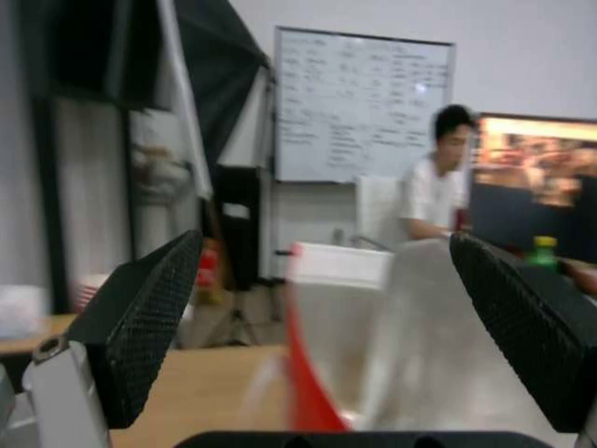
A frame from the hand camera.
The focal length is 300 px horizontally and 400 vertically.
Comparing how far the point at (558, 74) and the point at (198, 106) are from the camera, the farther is the point at (558, 74).
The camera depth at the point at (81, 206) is 86 cm.
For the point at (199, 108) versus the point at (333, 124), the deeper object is the point at (333, 124).
